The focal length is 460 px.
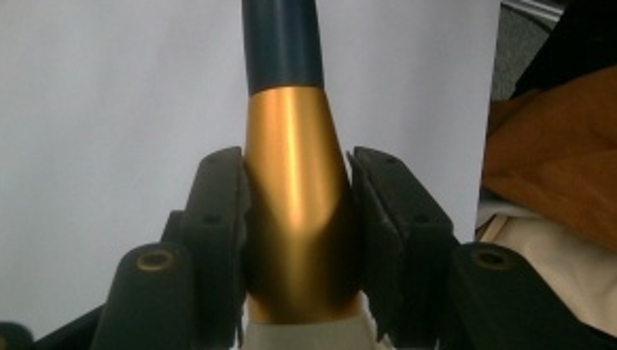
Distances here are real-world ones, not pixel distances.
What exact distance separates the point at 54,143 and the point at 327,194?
0.564 feet

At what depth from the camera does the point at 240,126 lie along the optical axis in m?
0.226

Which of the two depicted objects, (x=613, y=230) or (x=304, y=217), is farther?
(x=613, y=230)

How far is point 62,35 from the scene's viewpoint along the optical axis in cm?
21.9

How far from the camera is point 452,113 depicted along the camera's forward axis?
259mm

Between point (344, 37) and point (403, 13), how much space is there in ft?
0.143

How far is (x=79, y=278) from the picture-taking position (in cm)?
18.3

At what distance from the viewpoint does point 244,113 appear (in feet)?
0.751

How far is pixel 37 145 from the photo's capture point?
0.197m

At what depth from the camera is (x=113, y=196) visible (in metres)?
0.198

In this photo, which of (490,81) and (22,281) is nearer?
(22,281)

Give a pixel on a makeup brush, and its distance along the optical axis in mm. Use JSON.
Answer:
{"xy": [287, 62], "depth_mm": 80}

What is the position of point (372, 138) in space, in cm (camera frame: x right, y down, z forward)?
(3.2, -1.9, 24.1)

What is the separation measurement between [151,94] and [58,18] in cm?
6.6

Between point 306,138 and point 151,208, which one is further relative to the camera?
point 151,208

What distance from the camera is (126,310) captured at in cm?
5.6

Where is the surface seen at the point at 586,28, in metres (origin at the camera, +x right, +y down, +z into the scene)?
(0.237, -0.126, 0.418)
